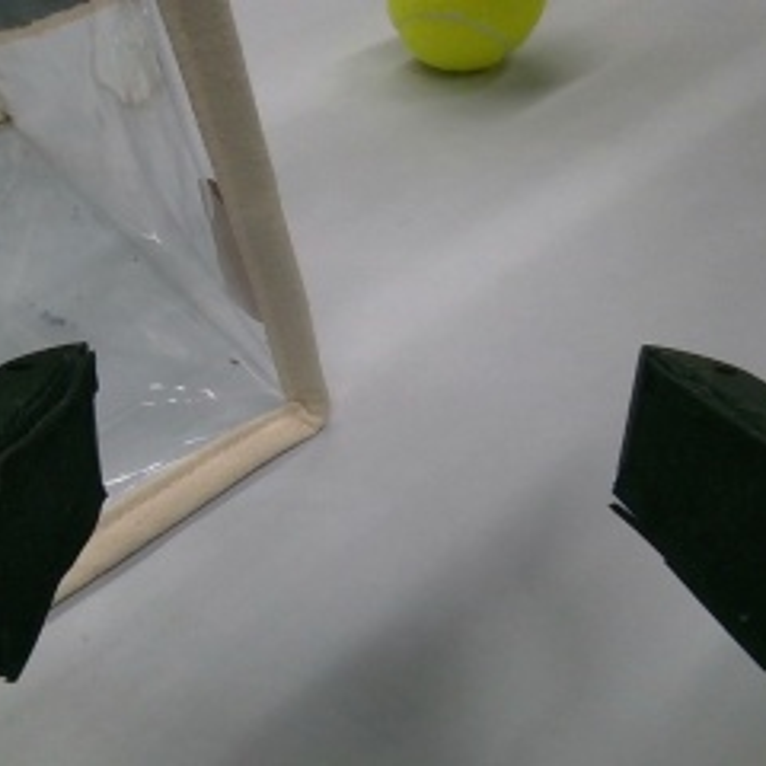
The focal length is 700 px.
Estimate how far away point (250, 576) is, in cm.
14.7
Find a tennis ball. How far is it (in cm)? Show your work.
Position in the image: (461, 33)
Opposite edges: (400, 36), (525, 36)
Size in pixels = 525 - 400 = 125 px
Real size ≈ 5.0 cm
Depth = focal length × real size / size in pixels = 700 × 5.0 / 125 = 28.0 cm
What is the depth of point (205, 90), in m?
0.118
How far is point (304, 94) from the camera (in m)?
0.308
